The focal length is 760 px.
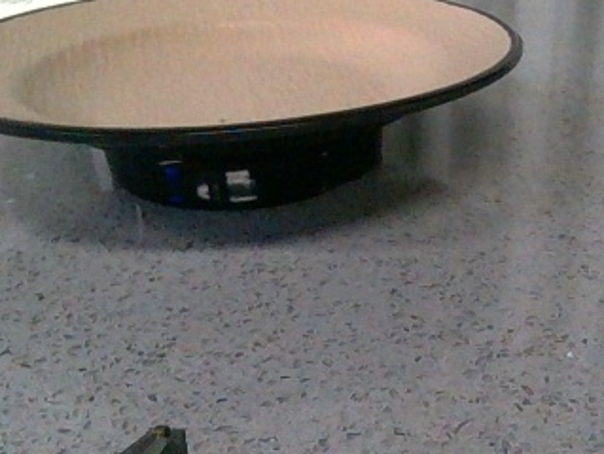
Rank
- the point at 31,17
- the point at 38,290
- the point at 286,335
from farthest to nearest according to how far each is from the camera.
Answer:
the point at 31,17 > the point at 38,290 > the point at 286,335

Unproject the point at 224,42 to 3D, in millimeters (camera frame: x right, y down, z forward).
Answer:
(-37, -91, 390)

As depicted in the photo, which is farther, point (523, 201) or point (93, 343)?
point (523, 201)

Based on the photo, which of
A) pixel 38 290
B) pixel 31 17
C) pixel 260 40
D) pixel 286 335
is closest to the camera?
pixel 286 335

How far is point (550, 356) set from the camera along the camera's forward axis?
185 mm

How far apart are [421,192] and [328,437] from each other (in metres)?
0.139

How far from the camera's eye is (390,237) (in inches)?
9.96

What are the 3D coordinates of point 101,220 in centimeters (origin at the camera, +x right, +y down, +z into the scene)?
(-6.9, -0.2, 27.9)

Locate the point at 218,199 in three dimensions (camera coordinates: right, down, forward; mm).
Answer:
(-28, -9, 274)

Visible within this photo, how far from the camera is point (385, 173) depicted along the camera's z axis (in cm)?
30.4

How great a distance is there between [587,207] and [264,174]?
117 mm

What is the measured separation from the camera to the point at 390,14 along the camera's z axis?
0.367 meters

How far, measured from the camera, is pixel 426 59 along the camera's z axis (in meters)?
0.331

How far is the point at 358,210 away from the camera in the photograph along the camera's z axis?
0.273 m

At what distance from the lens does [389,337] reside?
0.199 m

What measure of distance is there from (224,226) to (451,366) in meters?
0.110

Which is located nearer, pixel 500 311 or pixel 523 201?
pixel 500 311

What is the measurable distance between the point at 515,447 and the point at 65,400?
4.16 inches

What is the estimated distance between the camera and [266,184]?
27.3 cm

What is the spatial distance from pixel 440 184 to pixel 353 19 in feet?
0.398

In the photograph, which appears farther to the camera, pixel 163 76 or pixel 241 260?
pixel 163 76

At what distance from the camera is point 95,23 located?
0.370 meters

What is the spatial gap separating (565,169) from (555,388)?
0.148 metres
